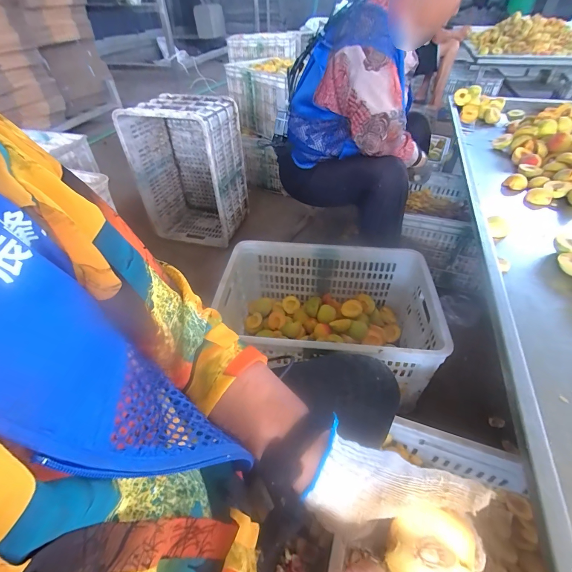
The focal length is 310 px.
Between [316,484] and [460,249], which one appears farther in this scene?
[460,249]

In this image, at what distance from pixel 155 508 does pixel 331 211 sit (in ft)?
4.083

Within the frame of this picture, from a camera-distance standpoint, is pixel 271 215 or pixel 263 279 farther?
pixel 271 215

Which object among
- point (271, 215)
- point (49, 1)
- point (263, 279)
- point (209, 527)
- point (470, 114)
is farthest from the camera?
point (49, 1)

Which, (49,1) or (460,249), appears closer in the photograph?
(460,249)

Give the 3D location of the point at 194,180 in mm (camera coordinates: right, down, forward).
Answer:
(-424, -489, 1418)

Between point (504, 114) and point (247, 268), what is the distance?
1307 millimetres

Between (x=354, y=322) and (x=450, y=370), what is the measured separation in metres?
0.327

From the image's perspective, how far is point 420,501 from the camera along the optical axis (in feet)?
0.719

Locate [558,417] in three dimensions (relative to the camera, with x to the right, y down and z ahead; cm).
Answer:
(34.2, 16.6, 38.5)

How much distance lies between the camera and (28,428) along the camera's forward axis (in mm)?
141

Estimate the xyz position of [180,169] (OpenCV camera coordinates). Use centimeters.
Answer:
(-47.7, -53.2, 139.1)

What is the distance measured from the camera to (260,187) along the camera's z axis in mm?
1720

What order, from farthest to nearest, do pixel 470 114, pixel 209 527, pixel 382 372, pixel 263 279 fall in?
pixel 470 114
pixel 263 279
pixel 382 372
pixel 209 527

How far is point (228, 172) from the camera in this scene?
1210 mm

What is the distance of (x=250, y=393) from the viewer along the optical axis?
0.914 ft

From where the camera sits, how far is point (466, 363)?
35.41 inches

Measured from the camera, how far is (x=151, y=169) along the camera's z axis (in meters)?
1.224

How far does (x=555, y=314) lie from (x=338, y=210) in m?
0.906

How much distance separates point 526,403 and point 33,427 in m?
0.449

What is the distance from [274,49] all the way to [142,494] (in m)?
2.645

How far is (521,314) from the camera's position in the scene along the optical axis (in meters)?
0.508

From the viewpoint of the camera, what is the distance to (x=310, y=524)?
271 millimetres
